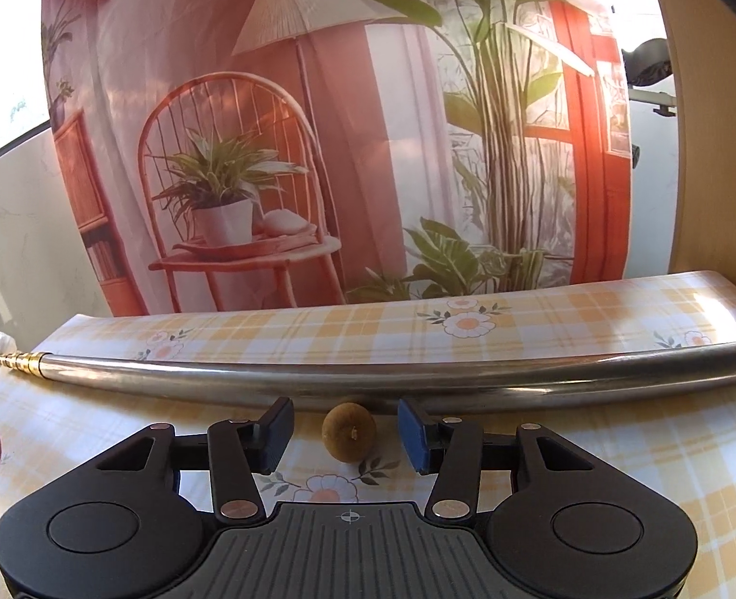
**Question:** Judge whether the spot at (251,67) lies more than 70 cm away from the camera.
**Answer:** Nope.

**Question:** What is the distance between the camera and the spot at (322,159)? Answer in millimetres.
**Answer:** 550 mm.

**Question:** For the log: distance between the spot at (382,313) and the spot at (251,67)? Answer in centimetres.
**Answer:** 47.6 cm.

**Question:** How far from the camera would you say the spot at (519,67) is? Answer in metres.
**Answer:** 0.401 m.

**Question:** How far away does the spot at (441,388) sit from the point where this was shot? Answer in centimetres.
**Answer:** 17.5 cm.

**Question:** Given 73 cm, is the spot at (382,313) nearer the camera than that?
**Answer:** Yep.

